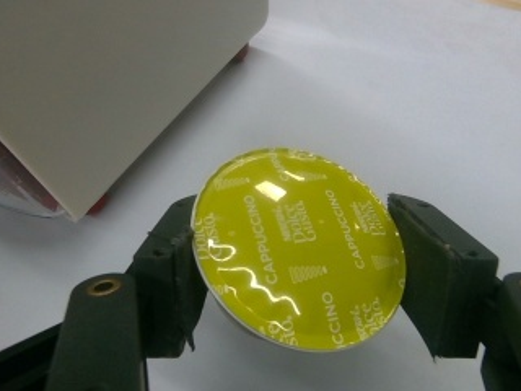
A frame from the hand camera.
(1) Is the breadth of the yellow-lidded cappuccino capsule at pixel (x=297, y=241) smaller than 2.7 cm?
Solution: No.
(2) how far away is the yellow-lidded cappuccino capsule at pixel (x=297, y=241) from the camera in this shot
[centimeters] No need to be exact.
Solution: 9 cm.
